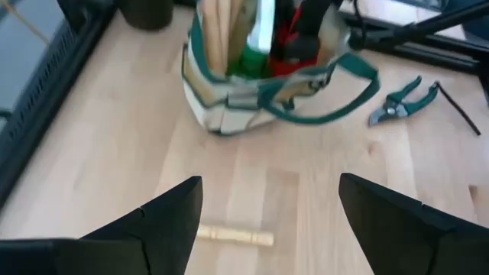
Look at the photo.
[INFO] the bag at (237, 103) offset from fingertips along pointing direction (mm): 175
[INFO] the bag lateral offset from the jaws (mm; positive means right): -21
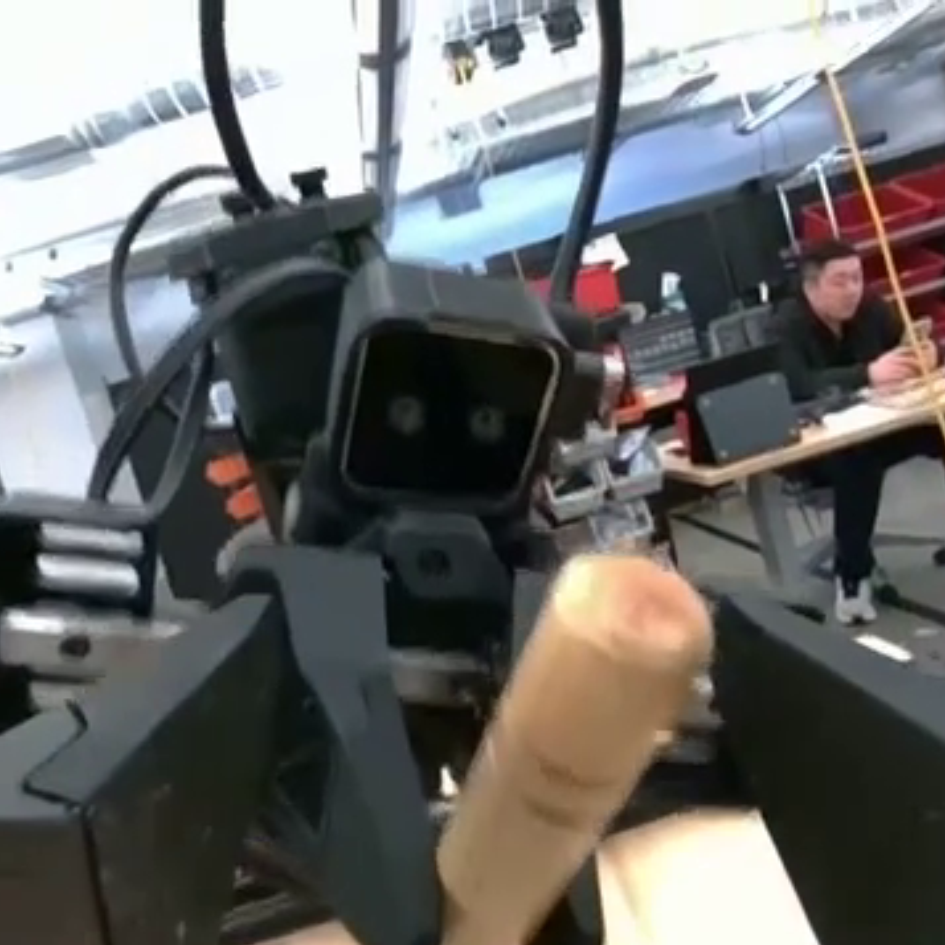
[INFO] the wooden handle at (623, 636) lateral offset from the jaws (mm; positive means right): 9
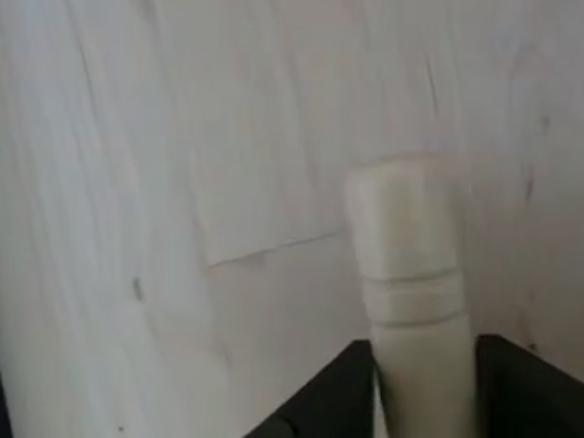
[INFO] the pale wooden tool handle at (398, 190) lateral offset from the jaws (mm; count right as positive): -6
